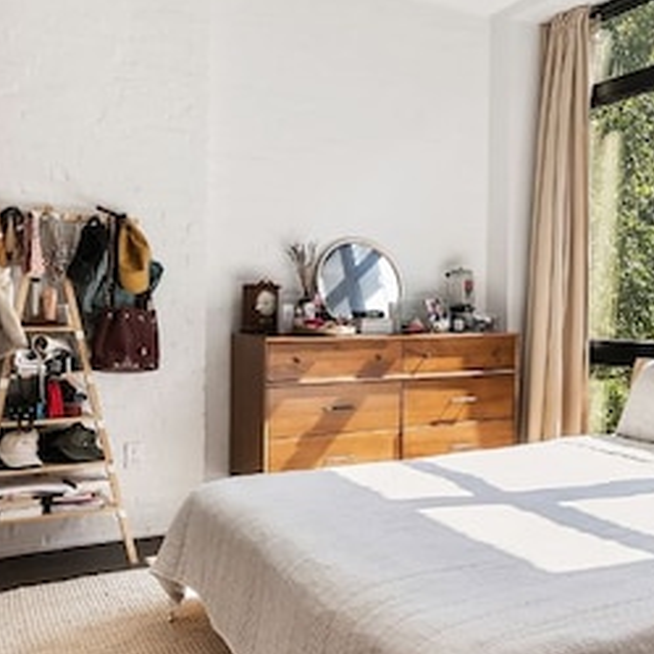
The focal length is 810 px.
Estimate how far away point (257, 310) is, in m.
4.07
